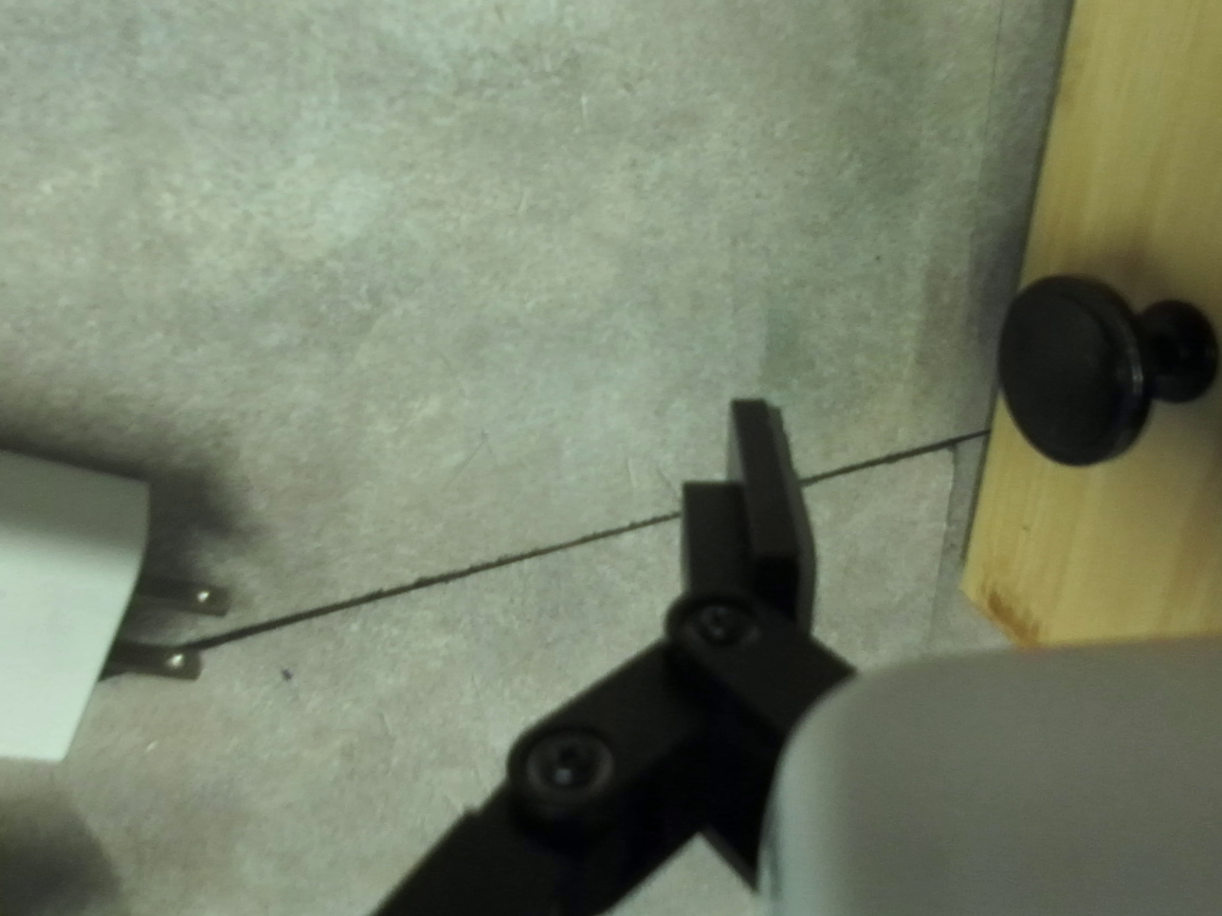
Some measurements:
Prompt: Check whether the round black knob measures more than 5 cm from side to side. Write 1 for yes and 0 for no.
Response: 0

Prompt: What depth would a depth sensor at the camera report for the round black knob (cm)?
Response: 17.0 cm

